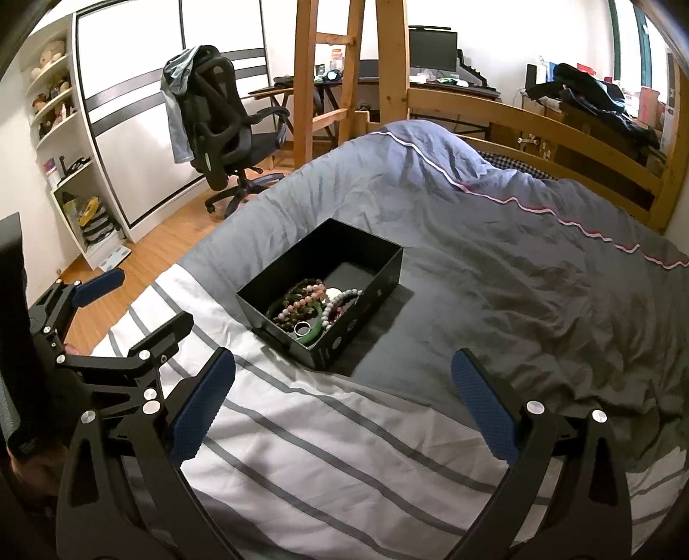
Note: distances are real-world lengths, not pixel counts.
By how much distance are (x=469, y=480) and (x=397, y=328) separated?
195 millimetres

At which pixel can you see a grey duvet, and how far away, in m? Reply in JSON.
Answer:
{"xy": [516, 241], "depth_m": 0.391}

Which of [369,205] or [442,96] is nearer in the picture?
[369,205]

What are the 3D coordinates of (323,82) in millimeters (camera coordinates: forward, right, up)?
(1434, -142, 1317)

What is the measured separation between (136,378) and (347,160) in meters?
0.50

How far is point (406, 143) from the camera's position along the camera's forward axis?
0.53 meters

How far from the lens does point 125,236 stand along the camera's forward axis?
1.51 metres

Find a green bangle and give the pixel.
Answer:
[316,329]

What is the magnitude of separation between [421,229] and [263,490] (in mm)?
417

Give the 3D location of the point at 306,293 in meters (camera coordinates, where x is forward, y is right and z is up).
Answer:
(0.342, -0.049, -0.019)

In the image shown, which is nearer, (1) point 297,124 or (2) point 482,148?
(1) point 297,124

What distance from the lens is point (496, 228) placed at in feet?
1.35

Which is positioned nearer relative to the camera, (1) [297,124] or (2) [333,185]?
(2) [333,185]

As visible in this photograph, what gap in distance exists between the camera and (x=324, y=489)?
0.17 metres

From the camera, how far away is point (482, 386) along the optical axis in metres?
0.08

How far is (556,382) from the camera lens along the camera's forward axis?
0.23 meters

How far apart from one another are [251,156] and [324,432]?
1.43 meters

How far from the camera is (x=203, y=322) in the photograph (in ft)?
0.96

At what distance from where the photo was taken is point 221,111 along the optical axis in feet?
3.47
